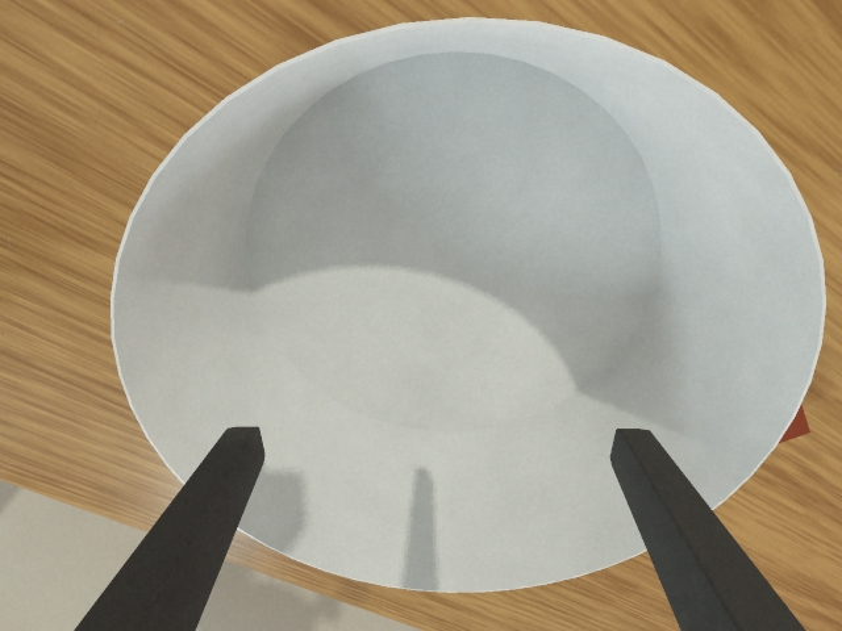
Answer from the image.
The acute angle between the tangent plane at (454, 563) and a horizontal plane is 89°.
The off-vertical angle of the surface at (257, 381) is 7°.
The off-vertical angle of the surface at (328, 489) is 3°.
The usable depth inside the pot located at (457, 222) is 10cm.
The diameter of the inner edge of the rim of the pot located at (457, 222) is 23cm.
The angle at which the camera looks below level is 59°.
